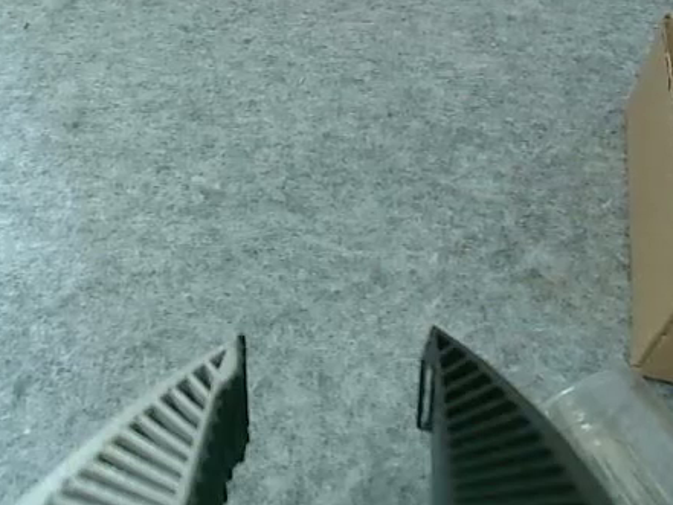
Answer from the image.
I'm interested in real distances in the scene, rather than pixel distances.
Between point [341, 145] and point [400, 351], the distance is 106 mm.
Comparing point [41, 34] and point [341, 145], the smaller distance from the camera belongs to point [341, 145].
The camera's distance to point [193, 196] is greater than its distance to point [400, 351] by 43 mm.
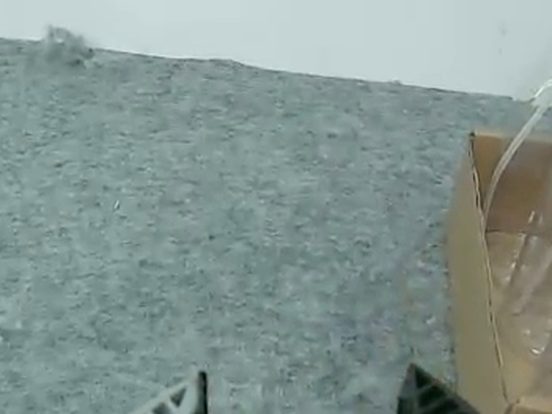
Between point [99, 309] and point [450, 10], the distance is 287 mm.
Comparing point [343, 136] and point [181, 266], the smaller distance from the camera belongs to point [181, 266].
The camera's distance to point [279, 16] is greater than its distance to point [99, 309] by 168 mm.
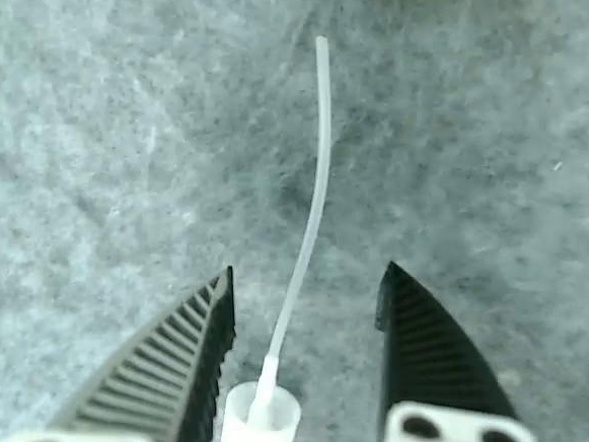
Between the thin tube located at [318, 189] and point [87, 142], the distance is 72 mm.
